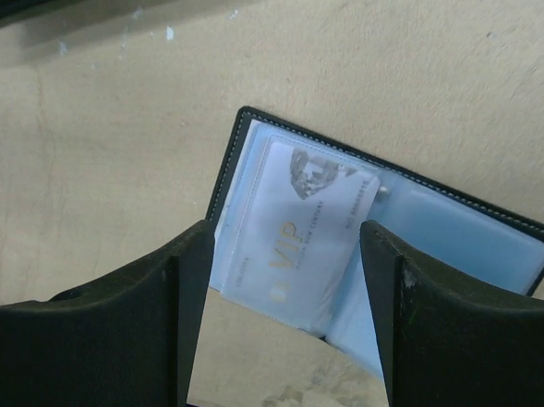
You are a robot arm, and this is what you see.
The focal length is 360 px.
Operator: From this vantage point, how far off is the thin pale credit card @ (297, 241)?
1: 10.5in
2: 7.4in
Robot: 2: 7.4in
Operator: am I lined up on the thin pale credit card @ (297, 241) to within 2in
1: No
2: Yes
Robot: 2: Yes
